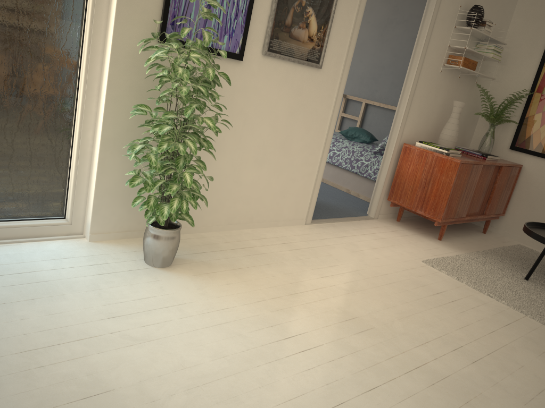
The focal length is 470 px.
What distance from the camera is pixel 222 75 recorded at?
2297 millimetres

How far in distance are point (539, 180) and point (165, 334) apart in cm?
402

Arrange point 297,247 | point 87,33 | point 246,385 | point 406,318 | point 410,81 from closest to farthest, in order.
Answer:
1. point 246,385
2. point 87,33
3. point 406,318
4. point 297,247
5. point 410,81

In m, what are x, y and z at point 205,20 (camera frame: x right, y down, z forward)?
(-0.36, -0.97, 2.55)

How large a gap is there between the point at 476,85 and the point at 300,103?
7.43 ft

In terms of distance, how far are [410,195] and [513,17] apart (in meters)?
2.19

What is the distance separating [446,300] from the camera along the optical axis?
286 cm

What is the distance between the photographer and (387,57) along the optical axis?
18.8 feet

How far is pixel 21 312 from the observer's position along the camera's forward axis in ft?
6.03

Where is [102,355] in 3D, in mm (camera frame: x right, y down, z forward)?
(-610, 559, 1699)

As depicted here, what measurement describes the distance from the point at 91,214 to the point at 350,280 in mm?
1526

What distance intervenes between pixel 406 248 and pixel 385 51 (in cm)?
305

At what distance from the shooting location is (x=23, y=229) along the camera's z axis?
7.92 feet

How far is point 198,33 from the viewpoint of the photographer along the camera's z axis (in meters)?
2.55

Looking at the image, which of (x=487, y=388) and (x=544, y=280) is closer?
(x=487, y=388)

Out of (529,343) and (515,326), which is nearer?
(529,343)

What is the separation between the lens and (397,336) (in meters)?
2.30

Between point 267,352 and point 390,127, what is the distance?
14.2ft

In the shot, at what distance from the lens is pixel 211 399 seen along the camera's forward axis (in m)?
1.60

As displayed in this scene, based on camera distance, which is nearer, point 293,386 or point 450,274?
point 293,386

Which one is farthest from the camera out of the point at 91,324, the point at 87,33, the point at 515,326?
the point at 515,326

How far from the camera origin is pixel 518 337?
2.58m

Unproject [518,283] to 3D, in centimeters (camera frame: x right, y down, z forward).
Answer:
(176, 59, 338)
